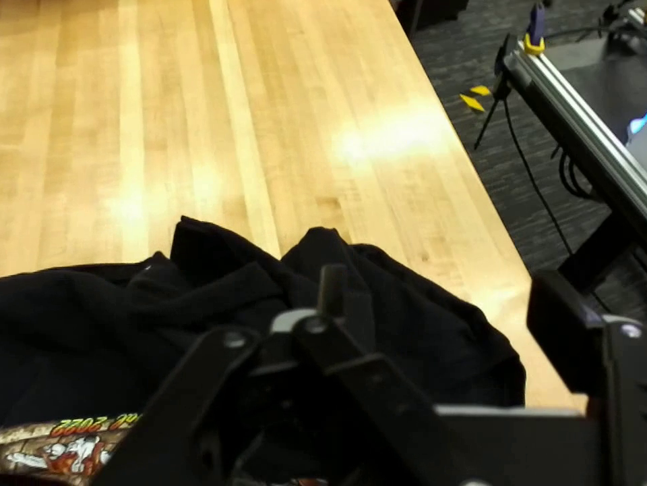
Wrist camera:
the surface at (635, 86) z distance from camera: 73 cm
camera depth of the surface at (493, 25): 248 cm
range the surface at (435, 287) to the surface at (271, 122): 31 cm
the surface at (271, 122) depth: 66 cm
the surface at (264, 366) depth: 11 cm
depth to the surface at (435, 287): 50 cm
